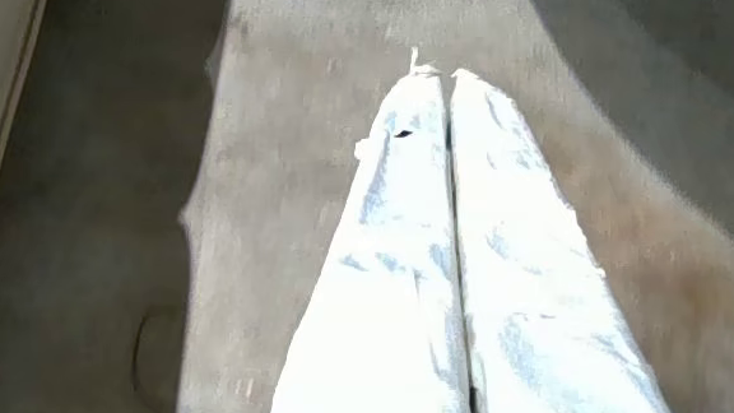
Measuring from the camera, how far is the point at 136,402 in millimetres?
679

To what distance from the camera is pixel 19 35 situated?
59.8cm

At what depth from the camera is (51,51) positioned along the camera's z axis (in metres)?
0.79

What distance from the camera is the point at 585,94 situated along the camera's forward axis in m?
0.79

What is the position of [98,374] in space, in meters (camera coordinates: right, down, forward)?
(-0.219, 0.136, 0.685)

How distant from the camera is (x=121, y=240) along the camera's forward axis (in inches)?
28.58

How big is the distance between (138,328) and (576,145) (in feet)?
1.40

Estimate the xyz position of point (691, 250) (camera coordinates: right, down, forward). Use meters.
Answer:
(0.288, 0.039, 0.740)

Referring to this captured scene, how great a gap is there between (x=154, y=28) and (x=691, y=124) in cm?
52.8

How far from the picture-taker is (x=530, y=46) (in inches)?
31.92

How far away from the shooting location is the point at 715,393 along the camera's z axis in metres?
0.70

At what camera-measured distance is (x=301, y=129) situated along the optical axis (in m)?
0.77

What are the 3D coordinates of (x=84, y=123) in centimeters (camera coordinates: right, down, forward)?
(-26.3, -7.8, 76.4)

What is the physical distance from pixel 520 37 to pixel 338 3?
0.611 ft

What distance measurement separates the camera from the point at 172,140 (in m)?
0.76

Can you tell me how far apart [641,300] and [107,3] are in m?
0.58
